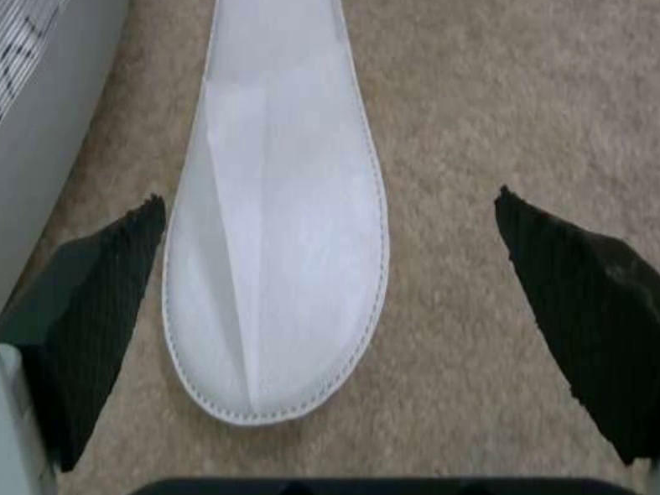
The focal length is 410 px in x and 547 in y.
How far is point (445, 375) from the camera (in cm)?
15.8
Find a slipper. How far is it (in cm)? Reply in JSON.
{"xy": [275, 268], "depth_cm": 17.7}
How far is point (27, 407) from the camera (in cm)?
6.9
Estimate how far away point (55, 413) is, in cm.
7.3
